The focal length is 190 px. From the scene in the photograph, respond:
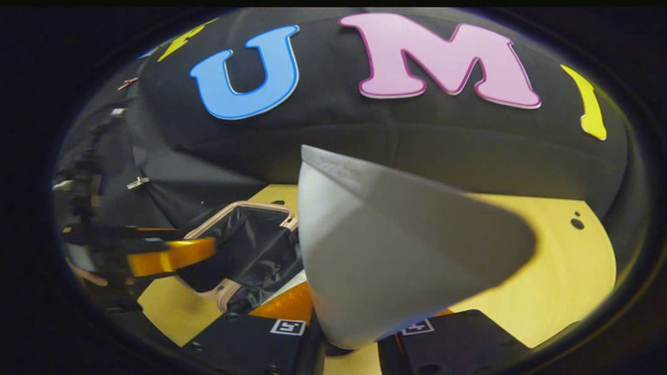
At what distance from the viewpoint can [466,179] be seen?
38.7cm

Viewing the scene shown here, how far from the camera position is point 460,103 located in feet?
0.884

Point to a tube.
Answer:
(396,256)

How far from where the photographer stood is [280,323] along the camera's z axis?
6.1cm

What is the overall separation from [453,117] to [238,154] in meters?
0.586

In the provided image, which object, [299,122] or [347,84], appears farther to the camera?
[299,122]

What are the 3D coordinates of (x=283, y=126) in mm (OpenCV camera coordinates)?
(-126, -181, 448)

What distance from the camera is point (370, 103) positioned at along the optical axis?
348mm

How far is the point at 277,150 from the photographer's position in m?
0.517

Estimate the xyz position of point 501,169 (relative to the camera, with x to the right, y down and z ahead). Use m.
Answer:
(0.406, -0.077, 0.318)

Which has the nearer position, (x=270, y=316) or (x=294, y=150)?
(x=270, y=316)

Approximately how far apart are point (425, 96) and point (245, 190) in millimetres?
659

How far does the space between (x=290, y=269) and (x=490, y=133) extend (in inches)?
20.01

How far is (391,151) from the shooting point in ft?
1.366

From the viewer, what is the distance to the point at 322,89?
35.3 cm

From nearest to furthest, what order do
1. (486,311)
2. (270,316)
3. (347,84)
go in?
(270,316), (486,311), (347,84)

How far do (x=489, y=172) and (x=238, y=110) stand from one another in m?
0.667

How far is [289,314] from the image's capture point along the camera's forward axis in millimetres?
77
